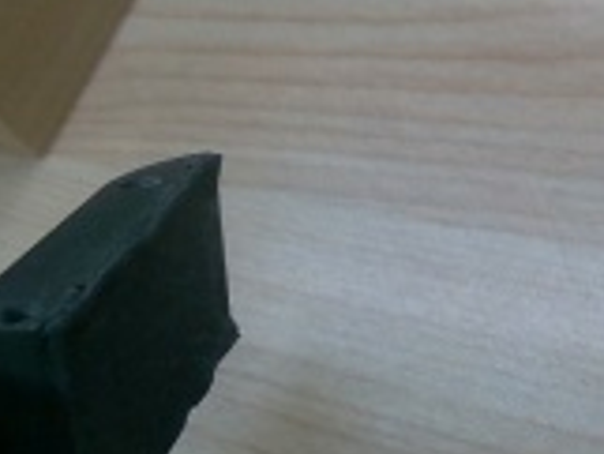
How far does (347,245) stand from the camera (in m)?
0.130

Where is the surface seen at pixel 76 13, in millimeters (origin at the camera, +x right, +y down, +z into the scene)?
(-37, -37, 146)

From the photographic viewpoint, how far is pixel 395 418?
11.7 cm

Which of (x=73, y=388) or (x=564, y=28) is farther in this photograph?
(x=564, y=28)

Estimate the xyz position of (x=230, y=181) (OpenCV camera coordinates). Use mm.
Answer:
(-11, -8, 139)

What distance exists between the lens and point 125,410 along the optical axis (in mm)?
78

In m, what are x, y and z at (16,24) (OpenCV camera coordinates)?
(-0.043, -0.032, 0.134)

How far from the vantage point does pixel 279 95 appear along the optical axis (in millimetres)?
144

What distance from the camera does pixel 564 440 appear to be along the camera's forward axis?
111mm

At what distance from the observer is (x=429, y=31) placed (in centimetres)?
14.4

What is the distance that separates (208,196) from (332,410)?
42 mm

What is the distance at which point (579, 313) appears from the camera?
117 mm

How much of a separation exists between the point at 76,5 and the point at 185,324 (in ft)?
0.257

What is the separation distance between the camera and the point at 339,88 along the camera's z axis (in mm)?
143

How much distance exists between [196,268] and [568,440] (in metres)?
0.057

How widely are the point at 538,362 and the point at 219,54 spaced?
0.078m

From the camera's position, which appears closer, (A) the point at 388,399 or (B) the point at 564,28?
(A) the point at 388,399

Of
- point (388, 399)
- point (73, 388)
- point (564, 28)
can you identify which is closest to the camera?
point (73, 388)

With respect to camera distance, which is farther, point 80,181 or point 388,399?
point 80,181

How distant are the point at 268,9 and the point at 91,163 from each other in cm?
4.1

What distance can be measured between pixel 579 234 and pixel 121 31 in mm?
91

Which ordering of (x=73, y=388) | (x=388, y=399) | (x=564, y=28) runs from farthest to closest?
(x=564, y=28)
(x=388, y=399)
(x=73, y=388)

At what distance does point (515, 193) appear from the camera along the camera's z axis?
127 mm
